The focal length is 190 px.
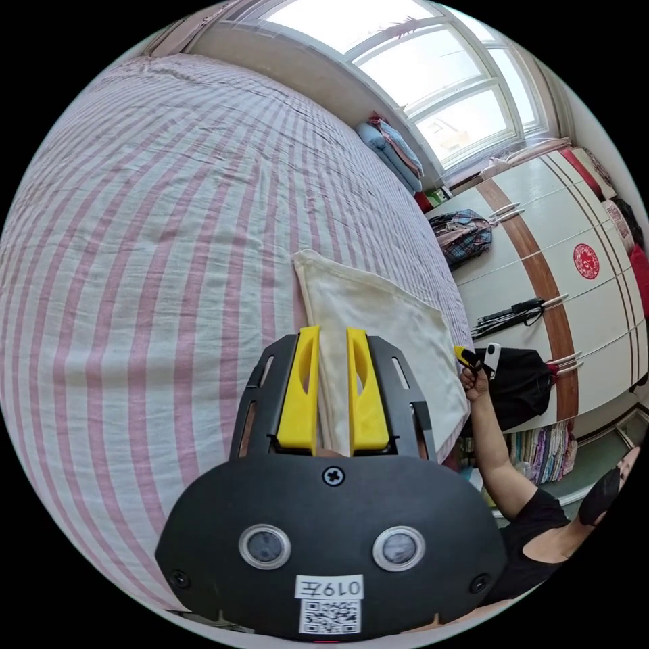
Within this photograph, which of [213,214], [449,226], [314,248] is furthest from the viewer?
[449,226]

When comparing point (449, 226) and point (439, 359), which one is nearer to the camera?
point (439, 359)

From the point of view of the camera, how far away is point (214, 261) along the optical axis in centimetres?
25.9

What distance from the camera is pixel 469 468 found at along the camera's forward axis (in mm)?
2174

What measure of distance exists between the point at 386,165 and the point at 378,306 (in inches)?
92.97

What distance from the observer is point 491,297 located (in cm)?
225.0

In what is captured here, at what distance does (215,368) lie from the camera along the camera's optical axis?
227 millimetres

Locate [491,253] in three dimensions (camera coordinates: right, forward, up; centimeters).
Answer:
(263.3, 222.0, 120.8)

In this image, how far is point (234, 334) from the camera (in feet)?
0.84

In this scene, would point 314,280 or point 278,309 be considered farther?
point 314,280

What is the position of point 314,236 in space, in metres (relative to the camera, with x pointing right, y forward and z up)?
(-0.031, 0.441, 0.228)

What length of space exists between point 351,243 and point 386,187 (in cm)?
115.1

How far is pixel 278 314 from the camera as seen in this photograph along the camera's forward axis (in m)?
0.32

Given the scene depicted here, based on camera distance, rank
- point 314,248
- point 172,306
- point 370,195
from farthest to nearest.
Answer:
point 370,195 > point 314,248 > point 172,306

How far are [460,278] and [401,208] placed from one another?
213.7 cm

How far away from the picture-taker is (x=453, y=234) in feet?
7.69

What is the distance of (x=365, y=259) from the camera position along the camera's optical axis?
1.808 ft

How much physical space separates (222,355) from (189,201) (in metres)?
0.29

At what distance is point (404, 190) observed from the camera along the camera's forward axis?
1.69m

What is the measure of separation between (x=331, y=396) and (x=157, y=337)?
0.28 m

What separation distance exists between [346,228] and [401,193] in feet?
5.17

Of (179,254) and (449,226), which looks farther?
(449,226)

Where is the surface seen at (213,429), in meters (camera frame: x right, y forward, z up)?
(-0.145, 0.198, -0.130)
